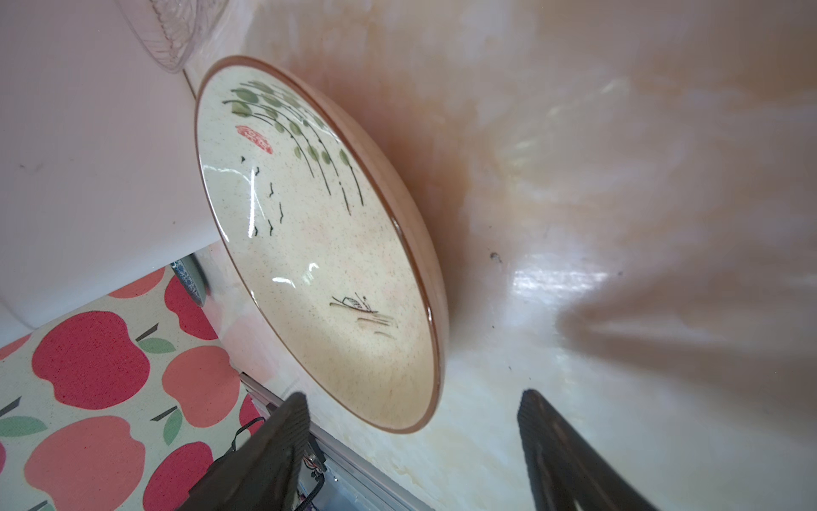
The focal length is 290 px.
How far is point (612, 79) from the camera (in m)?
0.07
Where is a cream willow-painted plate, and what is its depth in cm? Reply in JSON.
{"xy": [321, 226], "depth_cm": 15.7}
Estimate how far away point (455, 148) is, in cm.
9.6
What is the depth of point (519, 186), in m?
0.09
